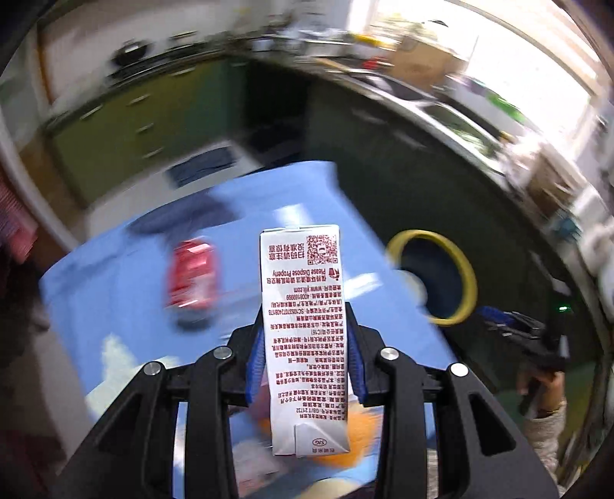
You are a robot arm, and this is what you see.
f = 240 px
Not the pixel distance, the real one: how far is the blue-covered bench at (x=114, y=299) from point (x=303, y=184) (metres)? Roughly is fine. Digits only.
0.41
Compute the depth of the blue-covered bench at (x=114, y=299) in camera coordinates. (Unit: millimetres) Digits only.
292
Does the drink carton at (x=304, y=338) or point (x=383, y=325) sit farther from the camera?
point (x=383, y=325)
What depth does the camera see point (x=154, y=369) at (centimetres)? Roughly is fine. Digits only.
6
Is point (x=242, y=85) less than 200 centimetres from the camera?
Yes
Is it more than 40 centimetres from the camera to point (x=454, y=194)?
Yes
